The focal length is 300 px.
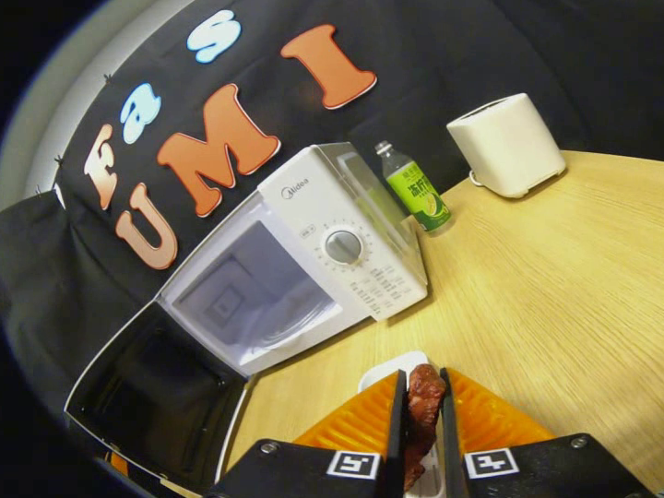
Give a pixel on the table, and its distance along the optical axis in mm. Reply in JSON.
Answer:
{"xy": [610, 273], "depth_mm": 162}

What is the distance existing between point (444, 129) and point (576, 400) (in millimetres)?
722

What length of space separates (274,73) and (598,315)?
0.870m

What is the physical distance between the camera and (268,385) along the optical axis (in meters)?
0.462

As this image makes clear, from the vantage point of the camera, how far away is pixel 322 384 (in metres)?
0.360

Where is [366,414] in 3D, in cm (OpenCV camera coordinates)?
(0.9, 7.6, 10.1)

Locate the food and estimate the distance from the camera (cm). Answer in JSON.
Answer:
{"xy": [423, 397], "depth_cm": 10.8}

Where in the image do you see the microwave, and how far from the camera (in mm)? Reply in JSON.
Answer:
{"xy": [315, 264], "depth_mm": 370}

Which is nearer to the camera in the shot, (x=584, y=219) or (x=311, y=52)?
(x=584, y=219)

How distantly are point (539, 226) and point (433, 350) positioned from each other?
0.221 meters

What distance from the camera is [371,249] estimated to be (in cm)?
31.8

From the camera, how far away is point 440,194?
72.5 centimetres

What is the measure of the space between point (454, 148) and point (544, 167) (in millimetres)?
374

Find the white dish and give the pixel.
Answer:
(388,368)

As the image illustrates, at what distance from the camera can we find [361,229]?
31.0 cm

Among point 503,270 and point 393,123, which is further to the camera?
point 393,123

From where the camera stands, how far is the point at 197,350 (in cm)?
46.8

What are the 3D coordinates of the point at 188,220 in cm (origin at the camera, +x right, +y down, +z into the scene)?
(-48.7, -9.8, 88.1)

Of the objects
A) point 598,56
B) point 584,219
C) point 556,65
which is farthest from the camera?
point 556,65

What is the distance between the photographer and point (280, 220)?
35.4cm

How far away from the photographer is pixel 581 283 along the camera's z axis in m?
0.184
